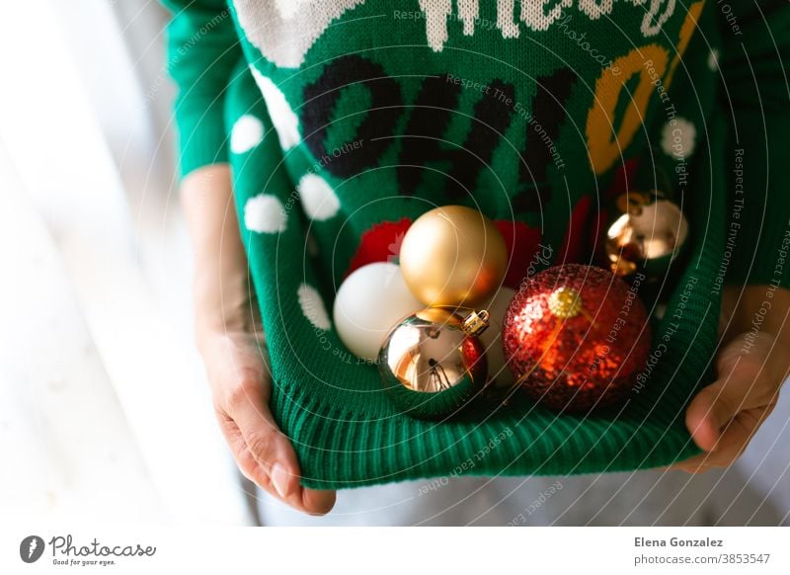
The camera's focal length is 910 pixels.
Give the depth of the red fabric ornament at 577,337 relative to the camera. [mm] 465 mm
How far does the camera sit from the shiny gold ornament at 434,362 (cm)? 48.1 cm
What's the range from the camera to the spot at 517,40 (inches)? 20.5 in
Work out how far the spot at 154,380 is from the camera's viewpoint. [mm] 596 mm
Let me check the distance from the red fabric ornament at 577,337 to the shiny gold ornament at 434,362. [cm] 7.6 cm
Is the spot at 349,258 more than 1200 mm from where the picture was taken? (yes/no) no
